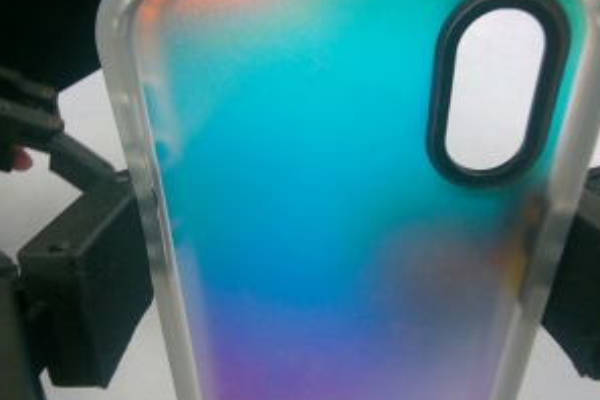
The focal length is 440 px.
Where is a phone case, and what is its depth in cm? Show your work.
Position in the image: (354, 255)
Opposite edges: (140, 200), (576, 200)
Size in pixels = 576 - 140 = 436 px
Real size ≈ 7.7 cm
Depth = focal length * real size / size in pixels = 440 * 7.7 / 436 = 7.8 cm
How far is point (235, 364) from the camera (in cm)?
10.1
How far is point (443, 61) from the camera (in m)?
0.068
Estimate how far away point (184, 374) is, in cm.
10.3
